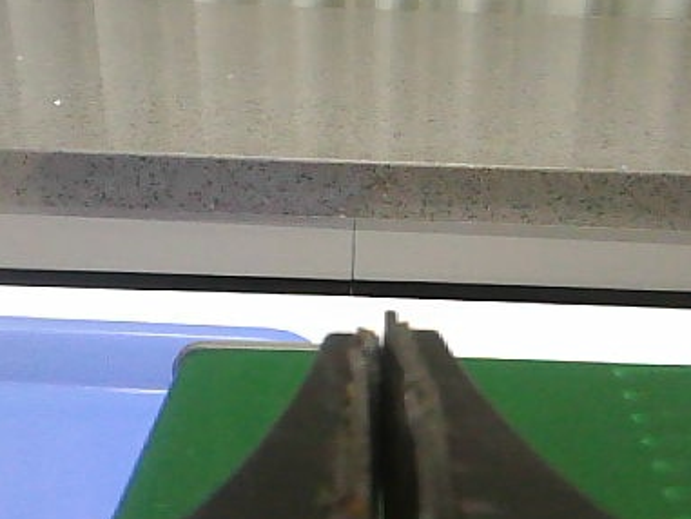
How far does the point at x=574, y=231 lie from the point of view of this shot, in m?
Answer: The camera is 0.579 m from the point at x=574, y=231.
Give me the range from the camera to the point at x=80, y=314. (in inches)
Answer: 22.9 in.
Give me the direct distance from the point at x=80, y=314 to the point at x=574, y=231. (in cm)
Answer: About 32.3 cm.
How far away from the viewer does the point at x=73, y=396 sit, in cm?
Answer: Maybe 49.1 cm.
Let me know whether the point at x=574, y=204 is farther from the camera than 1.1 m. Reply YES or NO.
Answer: NO
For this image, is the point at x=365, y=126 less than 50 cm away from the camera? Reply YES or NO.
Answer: NO
